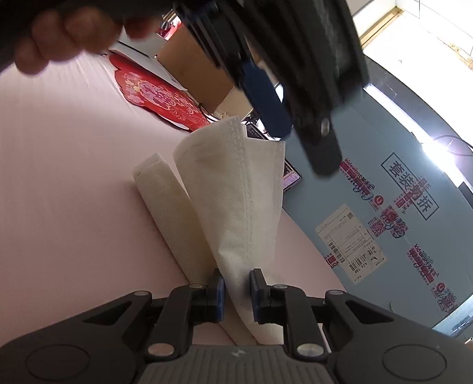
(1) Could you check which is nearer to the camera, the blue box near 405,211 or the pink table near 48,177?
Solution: pink table
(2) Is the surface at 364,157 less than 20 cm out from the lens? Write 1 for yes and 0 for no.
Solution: 0
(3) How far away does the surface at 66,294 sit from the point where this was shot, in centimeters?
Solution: 9.7
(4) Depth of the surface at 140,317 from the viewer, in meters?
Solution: 0.072
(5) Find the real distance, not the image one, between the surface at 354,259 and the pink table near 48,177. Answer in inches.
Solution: 17.9
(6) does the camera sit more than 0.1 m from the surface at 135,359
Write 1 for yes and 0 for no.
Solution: 0
